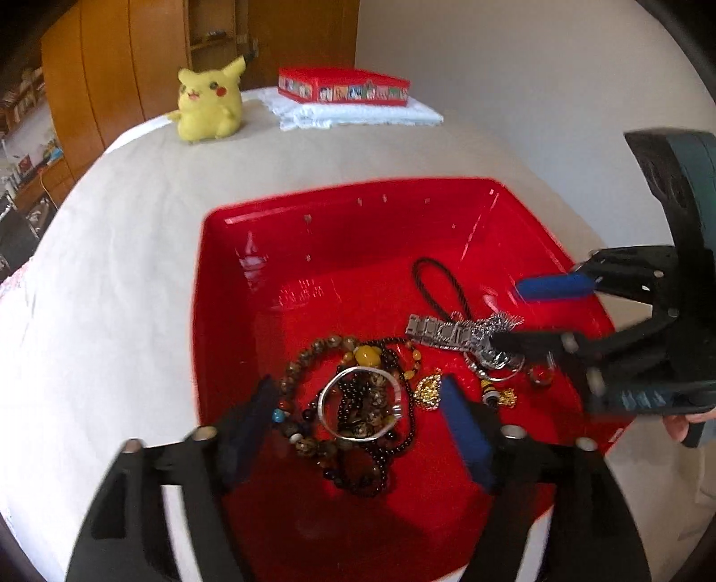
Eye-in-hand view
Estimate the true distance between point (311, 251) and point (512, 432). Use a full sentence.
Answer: The Euclidean distance from point (311, 251) to point (512, 432) measures 18.9 cm.
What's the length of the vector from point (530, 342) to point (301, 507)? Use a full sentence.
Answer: In the real scene, point (530, 342) and point (301, 507) are separated by 15.7 cm, point to point.
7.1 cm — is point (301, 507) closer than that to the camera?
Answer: no
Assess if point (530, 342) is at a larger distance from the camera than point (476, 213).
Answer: no
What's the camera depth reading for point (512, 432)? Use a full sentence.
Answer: In this image, the depth of point (512, 432) is roughly 6.9 cm.
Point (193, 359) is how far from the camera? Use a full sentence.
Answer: The camera is separated from point (193, 359) by 10.3 cm.
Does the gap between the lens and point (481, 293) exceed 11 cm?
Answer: yes
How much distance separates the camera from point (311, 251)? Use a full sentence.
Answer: Seen from the camera, point (311, 251) lies at a depth of 21.7 cm.
